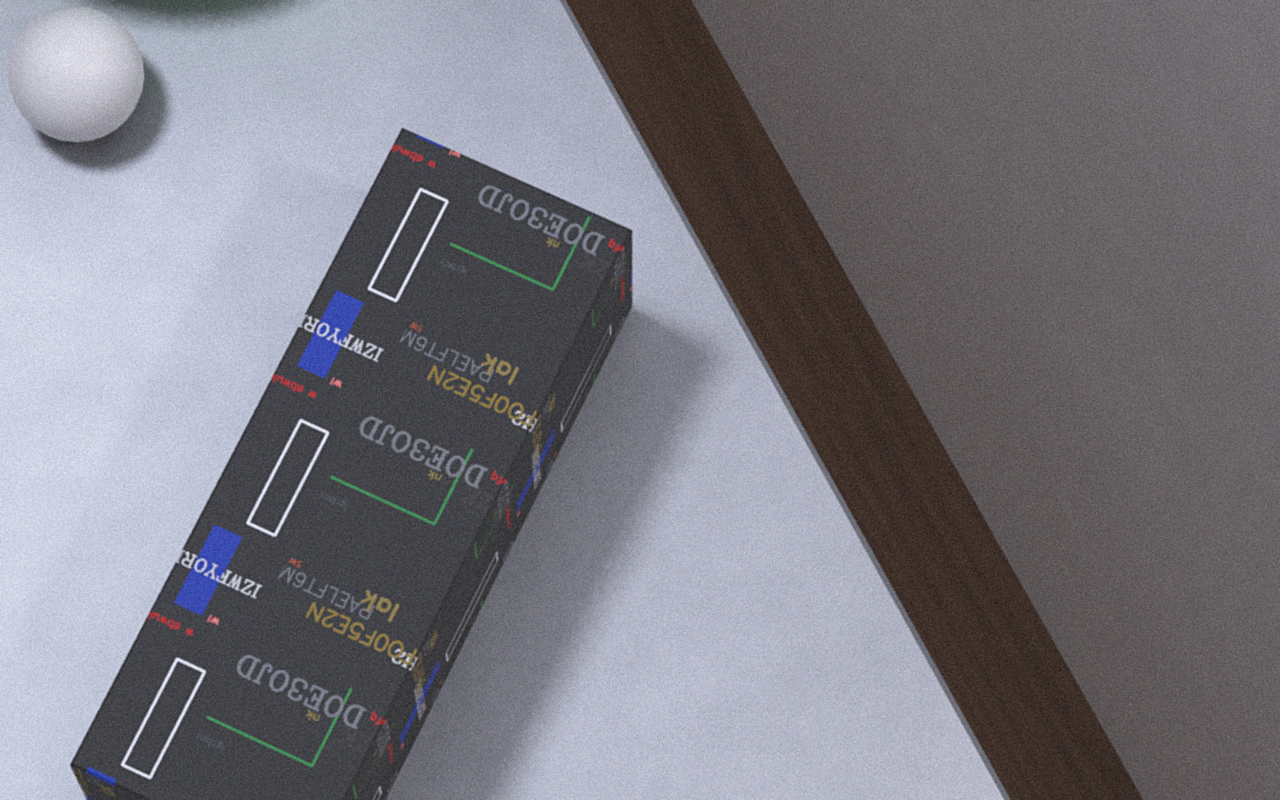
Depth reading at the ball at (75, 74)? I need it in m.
approx. 1.4m

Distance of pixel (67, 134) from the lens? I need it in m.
approx. 1.4m

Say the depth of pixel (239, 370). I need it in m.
approx. 1.4m

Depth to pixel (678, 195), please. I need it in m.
approx. 2.4m

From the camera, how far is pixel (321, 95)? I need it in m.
approx. 1.4m

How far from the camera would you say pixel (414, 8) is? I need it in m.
approx. 1.4m

